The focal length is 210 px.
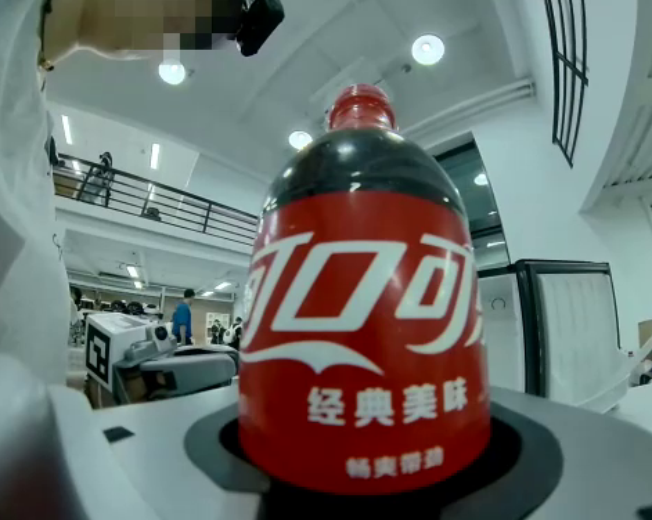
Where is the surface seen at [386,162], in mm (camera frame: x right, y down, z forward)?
(19, -33, 65)

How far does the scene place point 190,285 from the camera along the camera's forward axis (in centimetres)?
531.5

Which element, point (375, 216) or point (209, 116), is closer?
point (375, 216)

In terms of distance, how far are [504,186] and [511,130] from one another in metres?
1.062

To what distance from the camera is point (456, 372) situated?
0.046m

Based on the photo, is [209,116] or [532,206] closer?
[532,206]

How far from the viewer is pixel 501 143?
2497mm

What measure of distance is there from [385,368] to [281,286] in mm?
35

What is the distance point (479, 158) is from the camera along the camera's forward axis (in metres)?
3.051

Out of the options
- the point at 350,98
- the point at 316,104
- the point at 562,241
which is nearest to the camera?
the point at 350,98

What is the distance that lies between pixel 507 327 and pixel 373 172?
30.24 inches

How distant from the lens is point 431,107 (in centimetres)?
326.6

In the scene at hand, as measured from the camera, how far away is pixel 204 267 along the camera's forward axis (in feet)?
14.605

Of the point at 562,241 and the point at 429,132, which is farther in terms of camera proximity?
the point at 429,132

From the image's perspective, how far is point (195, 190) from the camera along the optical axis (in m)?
3.999

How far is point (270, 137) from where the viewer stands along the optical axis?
13.913ft

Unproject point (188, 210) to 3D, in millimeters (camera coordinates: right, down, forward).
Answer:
(-2754, -995, 3953)

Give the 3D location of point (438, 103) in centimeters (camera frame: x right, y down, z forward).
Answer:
(197.8, -308.6, 314.6)

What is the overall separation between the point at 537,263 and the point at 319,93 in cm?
444.0

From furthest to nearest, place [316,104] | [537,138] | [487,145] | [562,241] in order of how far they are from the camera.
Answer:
[316,104] → [487,145] → [537,138] → [562,241]

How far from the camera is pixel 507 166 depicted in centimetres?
243.1

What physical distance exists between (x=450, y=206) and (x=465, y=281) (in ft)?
0.090

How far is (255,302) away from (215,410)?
0.048 meters
